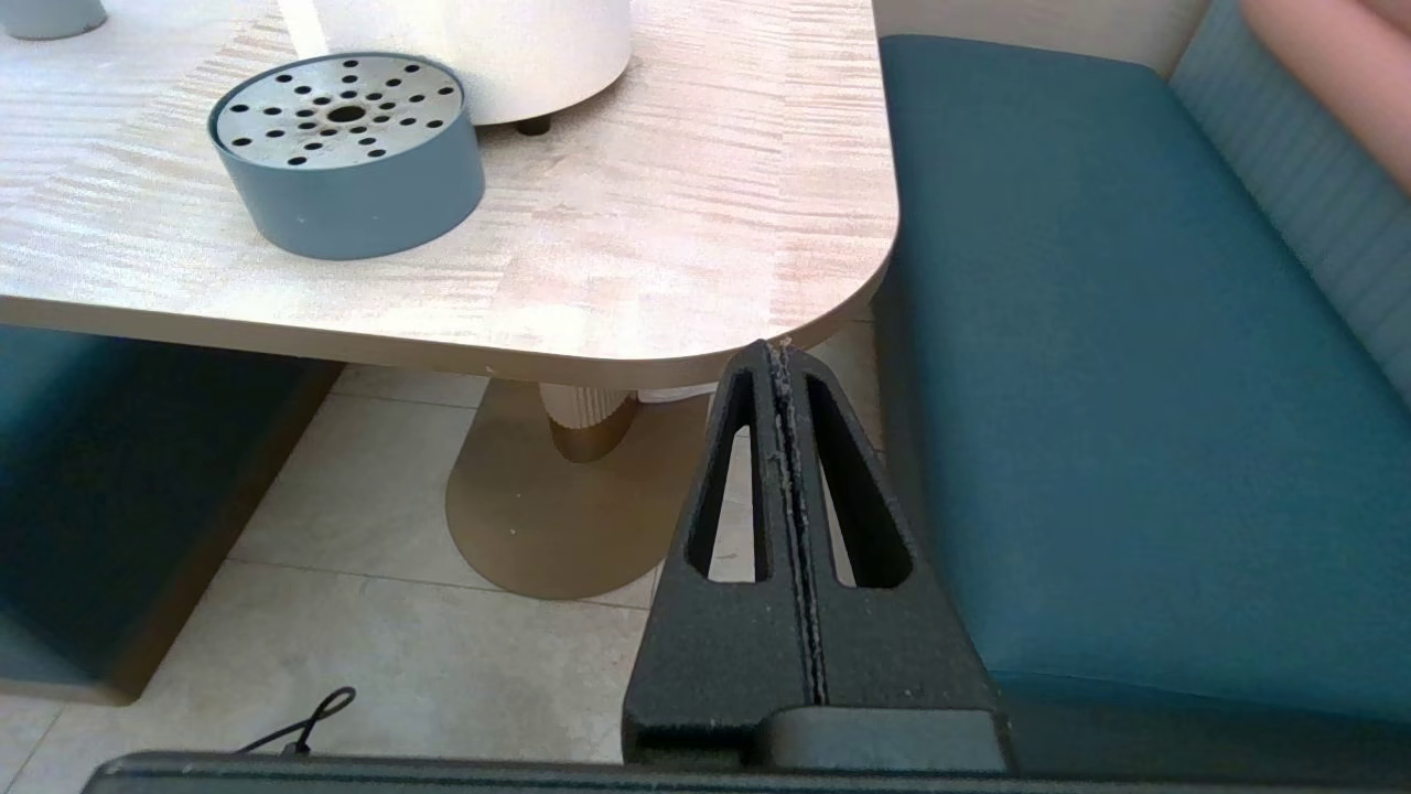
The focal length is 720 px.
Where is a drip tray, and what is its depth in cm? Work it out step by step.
Location: (352, 153)
Opposite edges: (235, 186), (472, 123)
Span in pixels = sqrt((472 - 235)^2 + (186 - 123)^2) = 245 px
True span: about 11.4 cm
Distance from the camera = focal length * true span / span in pixels = 720 * 11.4 / 245 = 33.5 cm
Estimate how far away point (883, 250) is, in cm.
37.8
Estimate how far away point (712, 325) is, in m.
0.333
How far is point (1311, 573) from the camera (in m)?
0.616
